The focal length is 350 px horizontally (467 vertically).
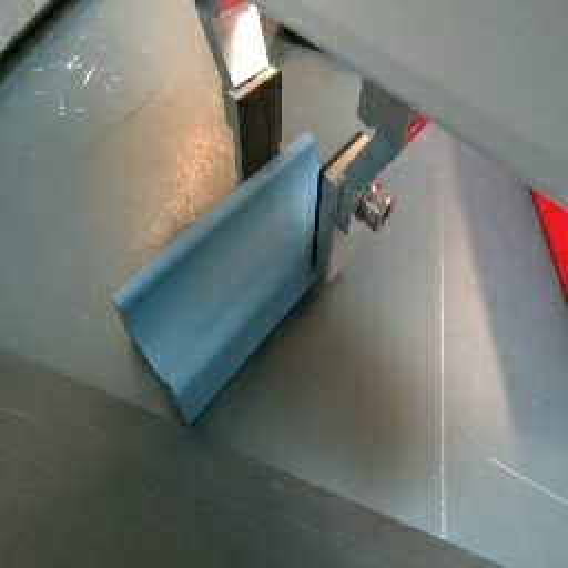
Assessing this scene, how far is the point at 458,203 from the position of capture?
179mm

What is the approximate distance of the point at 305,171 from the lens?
0.478ft

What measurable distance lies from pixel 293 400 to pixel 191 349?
0.136ft

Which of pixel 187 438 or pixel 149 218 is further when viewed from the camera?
pixel 149 218

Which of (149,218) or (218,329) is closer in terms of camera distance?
(218,329)

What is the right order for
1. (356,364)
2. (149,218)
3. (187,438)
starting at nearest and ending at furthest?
(187,438) → (356,364) → (149,218)

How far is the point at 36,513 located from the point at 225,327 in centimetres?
6.0

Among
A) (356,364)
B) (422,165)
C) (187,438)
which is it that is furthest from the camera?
(422,165)

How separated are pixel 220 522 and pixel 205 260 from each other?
5.9 cm

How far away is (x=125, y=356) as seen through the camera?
0.13 meters

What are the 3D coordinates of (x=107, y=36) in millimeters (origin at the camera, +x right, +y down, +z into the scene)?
(-110, -120, 221)

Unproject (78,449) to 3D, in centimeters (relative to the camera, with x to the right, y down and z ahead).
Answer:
(-5.2, 3.3, 9.0)

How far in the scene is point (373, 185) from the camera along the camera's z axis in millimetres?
108

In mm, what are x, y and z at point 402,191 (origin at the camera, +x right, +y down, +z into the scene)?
(65, -36, 180)

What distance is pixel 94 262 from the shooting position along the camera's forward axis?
5.81 inches

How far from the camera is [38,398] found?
0.337ft

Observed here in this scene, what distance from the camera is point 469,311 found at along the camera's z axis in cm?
15.1

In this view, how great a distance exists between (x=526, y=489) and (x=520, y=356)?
0.04m

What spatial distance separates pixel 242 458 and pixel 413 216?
0.12 m

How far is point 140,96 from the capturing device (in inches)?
7.79

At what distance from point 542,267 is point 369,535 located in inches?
5.31

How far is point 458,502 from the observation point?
11.7 cm
